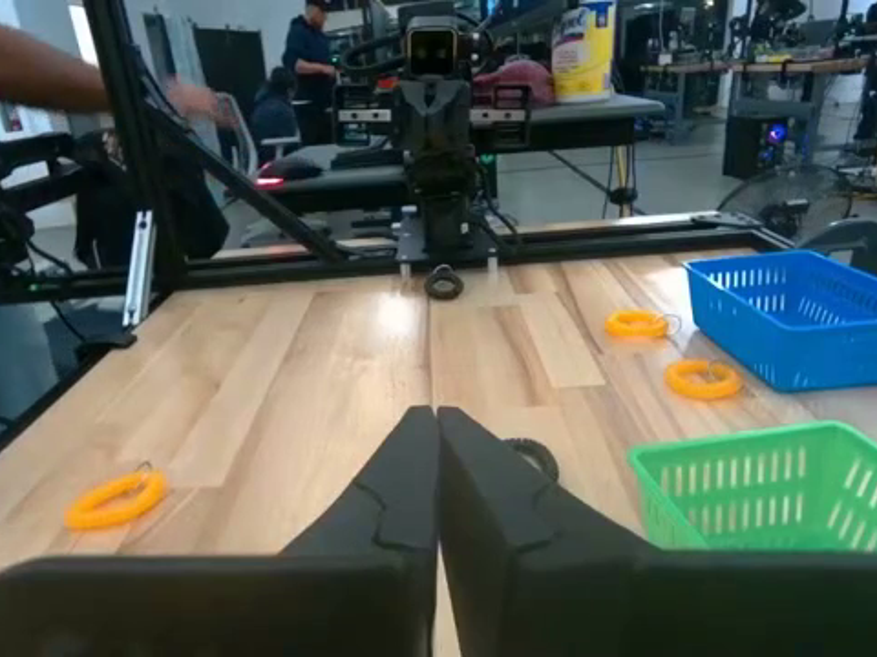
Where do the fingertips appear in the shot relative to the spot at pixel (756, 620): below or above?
above

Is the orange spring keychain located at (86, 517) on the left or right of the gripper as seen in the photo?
left

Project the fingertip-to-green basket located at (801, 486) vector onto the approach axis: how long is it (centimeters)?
approx. 15.4 cm

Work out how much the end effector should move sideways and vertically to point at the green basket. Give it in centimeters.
20.1 cm to the right and 12.1 cm down

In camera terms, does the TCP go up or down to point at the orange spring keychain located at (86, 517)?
down

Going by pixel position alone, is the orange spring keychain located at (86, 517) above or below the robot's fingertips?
below

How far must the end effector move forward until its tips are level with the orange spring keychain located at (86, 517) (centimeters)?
approx. 20.6 cm

